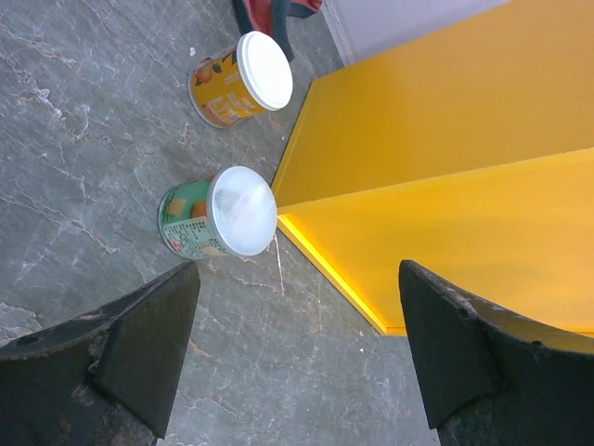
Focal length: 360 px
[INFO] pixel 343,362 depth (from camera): 49.5 cm
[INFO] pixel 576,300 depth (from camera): 39.4 cm
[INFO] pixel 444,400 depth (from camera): 10.2 cm
